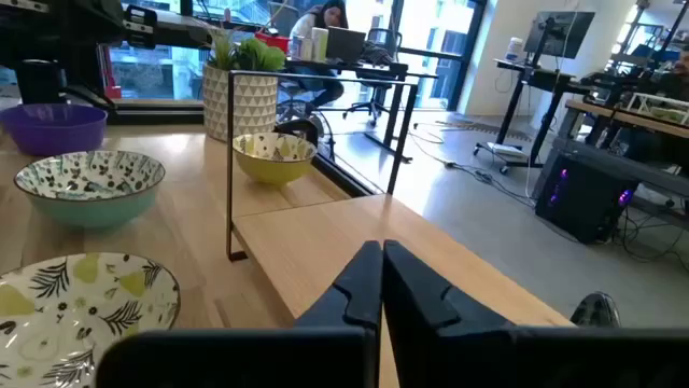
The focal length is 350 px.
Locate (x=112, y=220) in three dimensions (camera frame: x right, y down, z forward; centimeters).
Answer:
(-22.8, 2.4, 33.0)

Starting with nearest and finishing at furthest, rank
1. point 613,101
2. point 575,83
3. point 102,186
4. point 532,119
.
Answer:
1. point 102,186
2. point 613,101
3. point 575,83
4. point 532,119

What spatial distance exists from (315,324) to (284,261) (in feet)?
0.80

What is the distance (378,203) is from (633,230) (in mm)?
3209

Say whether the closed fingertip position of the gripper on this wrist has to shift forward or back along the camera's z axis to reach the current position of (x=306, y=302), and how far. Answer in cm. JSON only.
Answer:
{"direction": "forward", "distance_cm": 14.8}

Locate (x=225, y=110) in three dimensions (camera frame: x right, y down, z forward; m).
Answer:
(-0.221, -0.150, 0.614)

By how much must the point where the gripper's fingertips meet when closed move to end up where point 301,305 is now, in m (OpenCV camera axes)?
(-0.046, 0.062, 0.145)

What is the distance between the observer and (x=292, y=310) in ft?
0.81

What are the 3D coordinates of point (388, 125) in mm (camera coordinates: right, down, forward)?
(391, -724, 3626)

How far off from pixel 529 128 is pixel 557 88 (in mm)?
2018

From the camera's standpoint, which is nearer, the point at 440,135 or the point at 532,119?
the point at 440,135

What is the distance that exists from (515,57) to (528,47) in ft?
0.81

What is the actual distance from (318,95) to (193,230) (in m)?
3.33

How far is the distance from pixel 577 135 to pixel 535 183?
742 millimetres

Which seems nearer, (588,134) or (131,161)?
(131,161)

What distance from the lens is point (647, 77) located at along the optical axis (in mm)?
2235

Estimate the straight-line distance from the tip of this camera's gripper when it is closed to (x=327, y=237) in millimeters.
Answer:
234

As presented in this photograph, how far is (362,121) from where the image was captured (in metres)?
3.95

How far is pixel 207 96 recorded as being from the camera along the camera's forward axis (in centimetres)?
62.7

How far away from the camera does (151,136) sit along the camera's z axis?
0.60 m

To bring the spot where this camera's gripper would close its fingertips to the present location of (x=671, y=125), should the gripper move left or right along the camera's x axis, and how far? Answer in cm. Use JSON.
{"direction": "right", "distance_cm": 173.4}

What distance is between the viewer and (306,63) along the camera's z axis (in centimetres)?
232.3

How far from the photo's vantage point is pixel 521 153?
11.629ft

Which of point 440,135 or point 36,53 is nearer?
point 36,53

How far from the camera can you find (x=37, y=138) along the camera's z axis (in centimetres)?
45.4

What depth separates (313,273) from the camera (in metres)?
0.29

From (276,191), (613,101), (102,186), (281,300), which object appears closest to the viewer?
(281,300)
